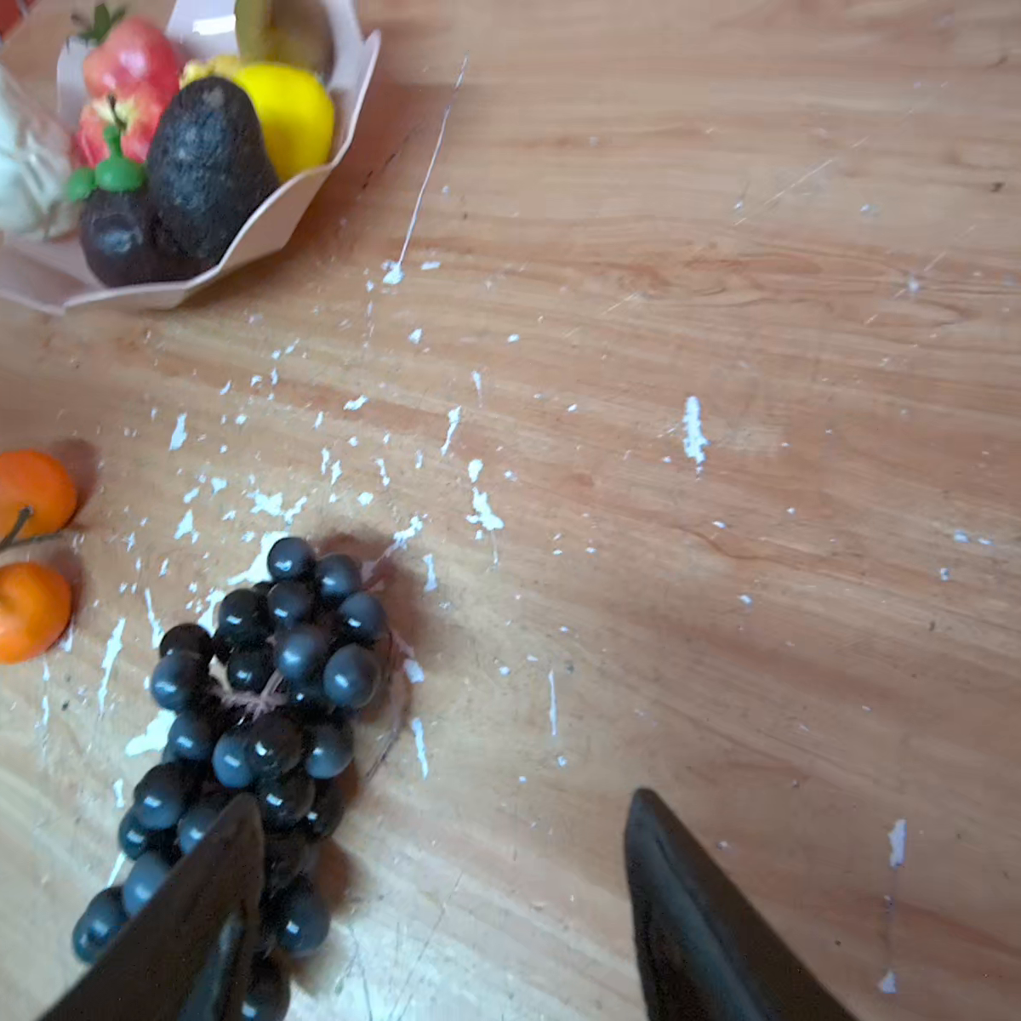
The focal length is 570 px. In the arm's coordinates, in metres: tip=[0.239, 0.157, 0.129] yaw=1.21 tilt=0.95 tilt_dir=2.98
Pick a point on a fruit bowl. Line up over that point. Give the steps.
Fruit bowl: pixel (36, 274)
Going straight down, the gripper lands at: (541, 813)
Offset right in the image ≈ -0.261 m
Offset up in the image ≈ 0.249 m
Image right, in the arm's axes = (cos(yaw), sin(yaw)) = (cos(1.21), sin(1.21)) = (0.353, 0.936)
Image up, in the arm's axes = (-sin(yaw), cos(yaw)) = (-0.936, 0.353)
Move = offset right · image right + offset up · image up = -0.261 · (0.353, 0.936) + 0.249 · (-0.936, 0.353) = (-0.325, -0.156) m
New position = tip + move = (0.239, 0.157) + (-0.325, -0.156) = (-0.086, 0.001) m
Length of the move = √((-0.325)² + (-0.156)²) = 0.361 m
Lined up before moving (within 0.02 m)? 0.361 ≥ 0.02, so no
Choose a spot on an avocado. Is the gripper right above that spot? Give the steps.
Avocado: pixel (212, 179)
Going straight down, the gripper lands at: (541, 813)
Offset right in the image ≈ -0.118 m
Offset up in the image ≈ 0.229 m
Image right, in the arm's axes = (cos(yaw), sin(yaw)) = (cos(1.21), sin(1.21)) = (0.353, 0.936)
Image up, in the arm's axes = (-sin(yaw), cos(yaw)) = (-0.936, 0.353)
Move = offset right · image right + offset up · image up = -0.118 · (0.353, 0.936) + 0.229 · (-0.936, 0.353) = (-0.256, -0.030) m
New position = tip + move = (0.239, 0.157) + (-0.256, -0.030) = (-0.017, 0.127) m
Length of the move = √((-0.256)² + (-0.030)²) = 0.258 m
Lined up (within 0.02 m)? 0.258 ≥ 0.02, so no
